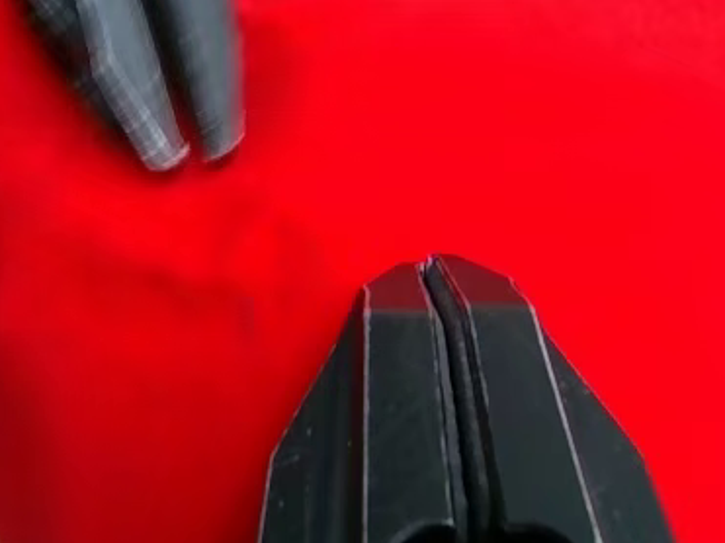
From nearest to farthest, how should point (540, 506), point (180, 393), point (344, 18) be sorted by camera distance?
1. point (540, 506)
2. point (180, 393)
3. point (344, 18)

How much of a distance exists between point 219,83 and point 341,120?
20mm

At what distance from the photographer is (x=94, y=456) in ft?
0.299

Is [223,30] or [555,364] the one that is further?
[223,30]

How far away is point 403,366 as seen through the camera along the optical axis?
67 mm

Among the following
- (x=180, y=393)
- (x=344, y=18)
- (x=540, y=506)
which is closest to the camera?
(x=540, y=506)

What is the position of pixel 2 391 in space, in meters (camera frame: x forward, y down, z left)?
(0.096, 0.015, 0.045)

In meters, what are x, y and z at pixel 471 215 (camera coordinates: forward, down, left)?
(0.114, -0.008, -0.016)

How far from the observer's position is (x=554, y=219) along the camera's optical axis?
0.115 meters

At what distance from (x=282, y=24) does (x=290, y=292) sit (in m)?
0.057

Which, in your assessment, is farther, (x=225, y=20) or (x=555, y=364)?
(x=225, y=20)

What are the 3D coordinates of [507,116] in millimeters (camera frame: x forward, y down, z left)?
(125, -26, -24)

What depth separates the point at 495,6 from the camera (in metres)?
0.143

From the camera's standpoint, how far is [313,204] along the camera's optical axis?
0.113 m

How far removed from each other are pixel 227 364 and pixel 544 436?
0.157 feet

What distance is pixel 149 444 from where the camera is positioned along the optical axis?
0.092m

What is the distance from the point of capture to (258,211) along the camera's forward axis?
0.366 feet

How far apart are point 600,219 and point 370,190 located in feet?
0.116

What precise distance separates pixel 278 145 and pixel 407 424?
0.068 meters

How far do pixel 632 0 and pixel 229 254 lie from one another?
0.327 ft

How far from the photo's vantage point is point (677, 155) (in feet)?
0.409

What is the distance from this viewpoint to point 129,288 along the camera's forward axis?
0.103 meters
